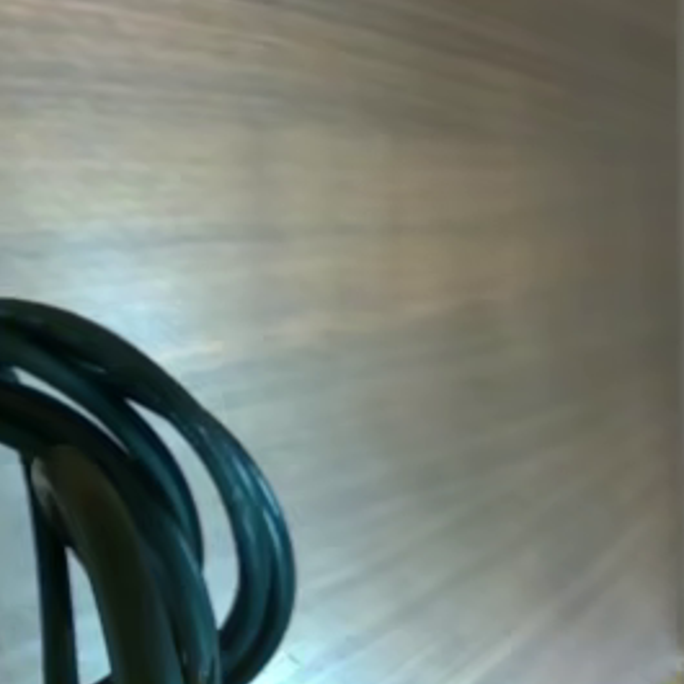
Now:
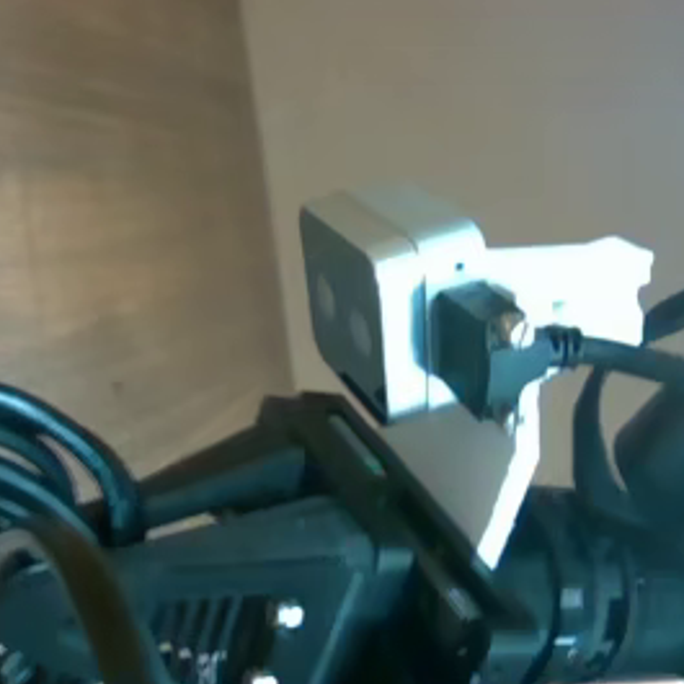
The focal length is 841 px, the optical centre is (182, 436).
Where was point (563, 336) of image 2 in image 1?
moved
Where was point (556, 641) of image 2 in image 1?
moved
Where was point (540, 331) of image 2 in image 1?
moved
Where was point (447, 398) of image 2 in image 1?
out of view
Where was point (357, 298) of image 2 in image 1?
moved
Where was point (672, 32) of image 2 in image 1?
out of view
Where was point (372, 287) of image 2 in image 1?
out of view
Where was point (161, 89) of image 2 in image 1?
[570, 40]
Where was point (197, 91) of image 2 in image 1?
[614, 45]
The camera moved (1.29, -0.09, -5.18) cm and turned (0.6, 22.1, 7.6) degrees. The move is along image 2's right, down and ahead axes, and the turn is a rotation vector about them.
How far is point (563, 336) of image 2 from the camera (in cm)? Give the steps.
Match in image 1: it moved, so can't triangulate
Depth by eye ≈ 15.9 cm
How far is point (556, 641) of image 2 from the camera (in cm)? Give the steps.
Match in image 1: it moved, so can't triangulate
Depth by eye ≈ 20.4 cm
